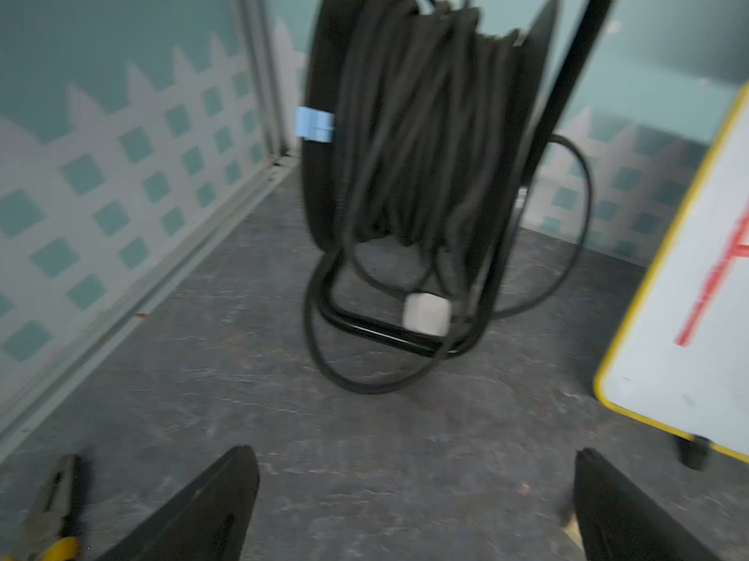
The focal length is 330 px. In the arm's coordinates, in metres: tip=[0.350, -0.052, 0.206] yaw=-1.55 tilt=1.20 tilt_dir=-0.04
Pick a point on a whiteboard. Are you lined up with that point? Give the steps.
Whiteboard: pixel (740, 361)
Going straight down, the gripper lands at: (369, 542)
Gap right in the image ≈ 0.303 m
Gap up in the image ≈ 0.113 m
Image right, in the arm's axes = (cos(yaw), sin(yaw)) = (cos(-1.55), sin(-1.55)) = (0.021, -1.000)
Image up, in the arm's axes = (-sin(yaw), cos(yaw)) = (1.000, 0.021)
Move = gap right × image right + gap up × image up = 0.303 × (0.021, -1.000) + 0.113 × (1.000, 0.021) = (0.119, -0.301) m
New position = tip + move = (0.350, -0.052) + (0.119, -0.301) = (0.469, -0.353) m
Distance to move = √(0.119² + (-0.301)²) = 0.324 m
Lined up (within 0.02 m)? 0.324 ≥ 0.02, so no
